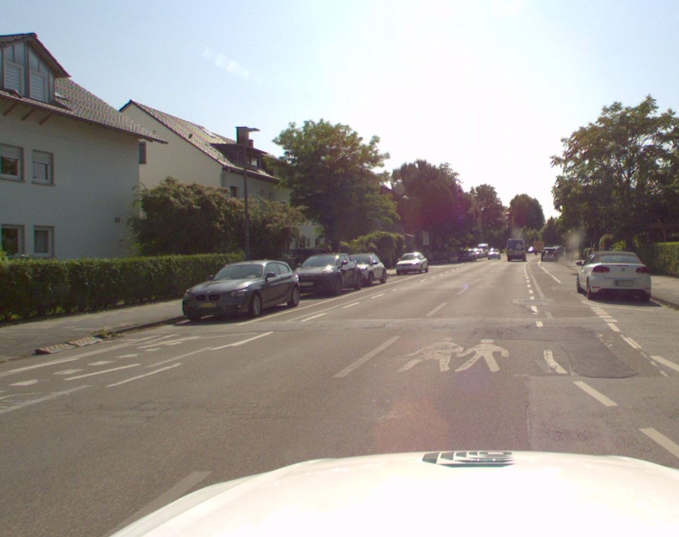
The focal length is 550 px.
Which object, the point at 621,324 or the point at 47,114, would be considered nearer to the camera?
the point at 621,324

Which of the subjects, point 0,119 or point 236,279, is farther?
point 0,119

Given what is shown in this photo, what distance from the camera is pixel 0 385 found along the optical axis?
8.03 m

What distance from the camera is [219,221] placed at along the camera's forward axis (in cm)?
2622

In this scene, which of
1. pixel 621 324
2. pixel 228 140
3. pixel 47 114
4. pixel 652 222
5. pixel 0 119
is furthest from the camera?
pixel 228 140

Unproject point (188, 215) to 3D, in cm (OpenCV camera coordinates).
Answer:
(-615, -234, 2585)

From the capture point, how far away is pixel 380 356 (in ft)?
25.1

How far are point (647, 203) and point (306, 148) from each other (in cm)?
2140

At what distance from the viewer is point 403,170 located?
6819 cm

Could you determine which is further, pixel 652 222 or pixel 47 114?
pixel 652 222

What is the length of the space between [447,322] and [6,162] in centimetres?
2140

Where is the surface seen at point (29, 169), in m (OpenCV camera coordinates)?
(-10.69, -3.59, 22.67)

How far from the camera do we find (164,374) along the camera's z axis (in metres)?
7.79

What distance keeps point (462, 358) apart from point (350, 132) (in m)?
32.8

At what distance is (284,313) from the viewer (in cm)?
1469

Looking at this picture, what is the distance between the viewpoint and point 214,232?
25.8 metres

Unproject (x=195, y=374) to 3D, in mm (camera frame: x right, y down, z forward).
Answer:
(-1678, 1291, 7524)

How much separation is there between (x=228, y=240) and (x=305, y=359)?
1975 cm

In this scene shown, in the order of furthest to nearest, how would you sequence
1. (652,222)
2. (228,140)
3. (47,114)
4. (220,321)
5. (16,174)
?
1. (228,140)
2. (652,222)
3. (16,174)
4. (47,114)
5. (220,321)

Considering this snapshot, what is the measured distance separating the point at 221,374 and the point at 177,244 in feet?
68.2

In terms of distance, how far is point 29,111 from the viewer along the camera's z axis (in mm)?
22250

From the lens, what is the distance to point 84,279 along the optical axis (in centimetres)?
1687

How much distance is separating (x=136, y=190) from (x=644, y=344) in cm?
2488
